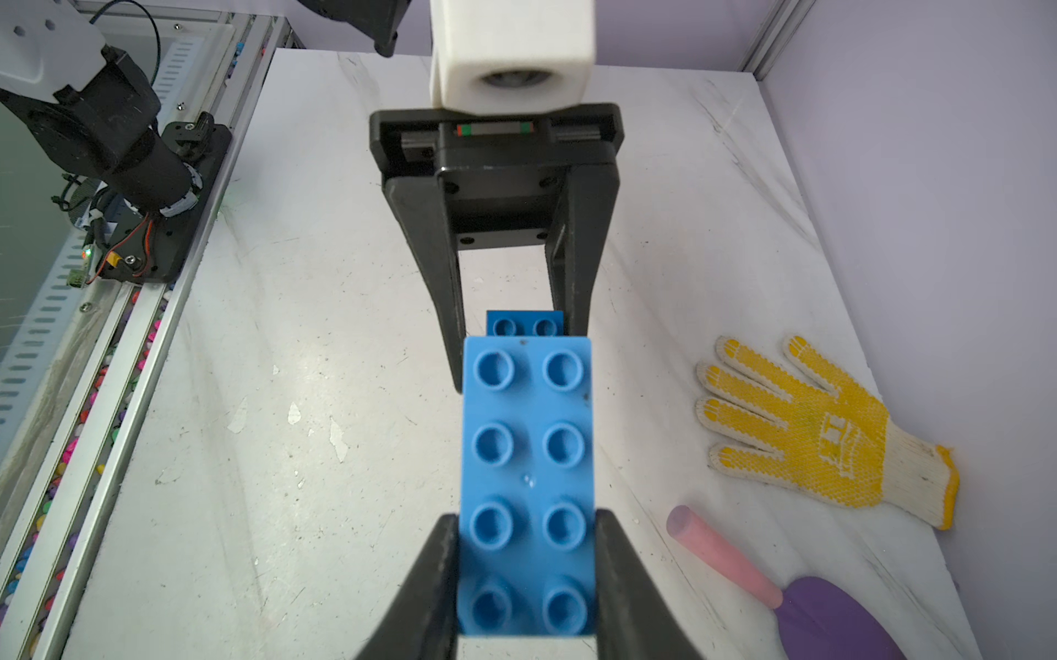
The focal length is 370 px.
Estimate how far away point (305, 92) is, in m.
0.488
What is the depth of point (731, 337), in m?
0.390
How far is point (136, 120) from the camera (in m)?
0.322
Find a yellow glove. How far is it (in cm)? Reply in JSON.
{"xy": [824, 423], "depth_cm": 36.1}
